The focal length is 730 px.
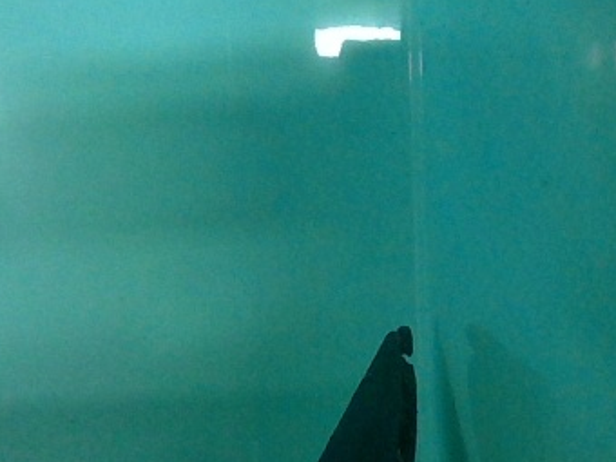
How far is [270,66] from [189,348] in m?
0.054

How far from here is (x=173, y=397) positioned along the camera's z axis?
0.139 metres

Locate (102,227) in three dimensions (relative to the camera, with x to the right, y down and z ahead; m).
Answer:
(-0.037, -0.001, 0.136)

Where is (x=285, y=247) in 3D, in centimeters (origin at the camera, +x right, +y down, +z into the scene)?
(-0.4, 0.3, 13.2)

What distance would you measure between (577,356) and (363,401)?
28mm

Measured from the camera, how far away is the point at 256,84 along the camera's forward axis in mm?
128

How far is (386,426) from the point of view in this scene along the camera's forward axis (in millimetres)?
79

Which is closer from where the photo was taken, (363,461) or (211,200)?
(363,461)

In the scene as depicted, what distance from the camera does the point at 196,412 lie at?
0.455ft

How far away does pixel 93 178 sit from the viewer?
0.134 metres

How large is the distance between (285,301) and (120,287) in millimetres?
31

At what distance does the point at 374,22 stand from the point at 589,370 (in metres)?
0.078

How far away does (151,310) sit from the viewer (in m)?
0.137

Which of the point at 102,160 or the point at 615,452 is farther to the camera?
the point at 102,160

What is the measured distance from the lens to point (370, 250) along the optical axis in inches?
5.14

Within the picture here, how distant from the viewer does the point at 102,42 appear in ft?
0.425

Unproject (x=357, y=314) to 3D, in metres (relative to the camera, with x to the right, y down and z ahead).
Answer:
(0.009, 0.015, 0.133)

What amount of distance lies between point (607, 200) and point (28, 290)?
112 millimetres

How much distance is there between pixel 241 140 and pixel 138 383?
1.96 inches

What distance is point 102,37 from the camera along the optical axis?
0.129 meters

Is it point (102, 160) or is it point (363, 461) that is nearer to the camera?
point (363, 461)
